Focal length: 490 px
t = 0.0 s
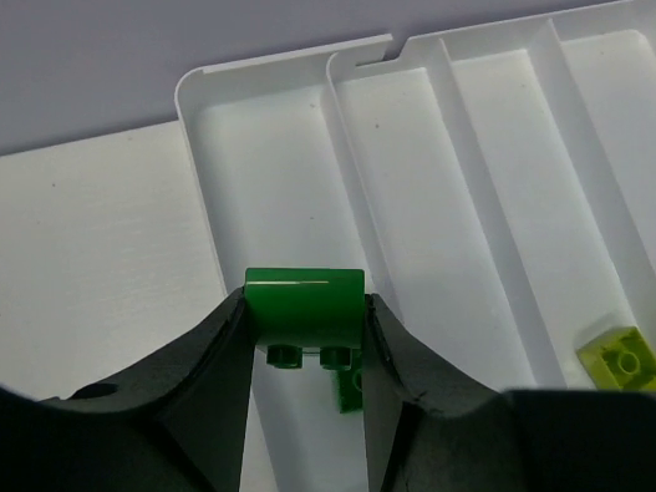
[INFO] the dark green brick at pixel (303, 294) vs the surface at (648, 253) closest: dark green brick at pixel (303, 294)
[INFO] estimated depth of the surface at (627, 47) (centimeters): 36.2
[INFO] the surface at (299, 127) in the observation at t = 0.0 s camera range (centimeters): 31.7
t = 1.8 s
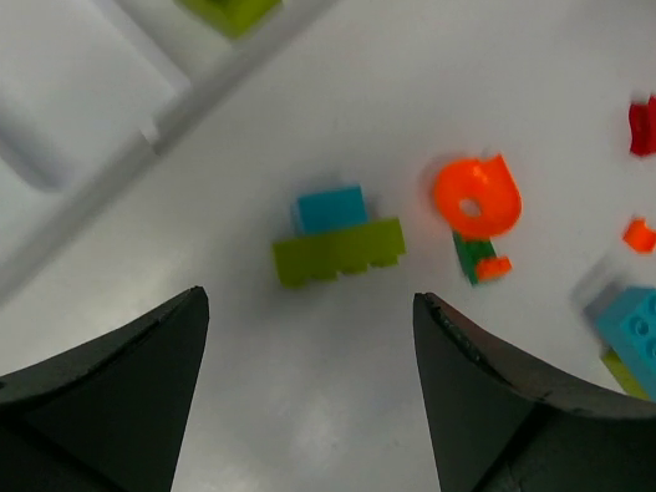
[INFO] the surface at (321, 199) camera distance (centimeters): 22.3
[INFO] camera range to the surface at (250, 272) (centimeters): 24.1
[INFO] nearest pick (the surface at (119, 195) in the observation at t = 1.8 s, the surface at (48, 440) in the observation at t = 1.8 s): surface at (48, 440) in the observation at t = 1.8 s
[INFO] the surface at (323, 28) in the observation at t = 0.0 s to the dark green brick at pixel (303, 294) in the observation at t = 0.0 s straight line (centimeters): 20.2
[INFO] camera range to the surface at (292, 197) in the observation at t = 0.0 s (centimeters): 30.6
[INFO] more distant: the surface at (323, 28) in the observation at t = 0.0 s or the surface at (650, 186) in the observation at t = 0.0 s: surface at (650, 186) in the observation at t = 0.0 s
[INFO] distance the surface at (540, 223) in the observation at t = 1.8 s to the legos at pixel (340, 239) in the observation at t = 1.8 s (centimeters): 12.9
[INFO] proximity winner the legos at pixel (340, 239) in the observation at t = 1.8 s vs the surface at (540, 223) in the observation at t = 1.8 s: legos at pixel (340, 239) in the observation at t = 1.8 s
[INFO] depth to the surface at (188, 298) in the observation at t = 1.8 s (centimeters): 13.4
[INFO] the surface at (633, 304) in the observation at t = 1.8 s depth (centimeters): 25.0
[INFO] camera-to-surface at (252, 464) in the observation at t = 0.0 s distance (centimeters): 27.0
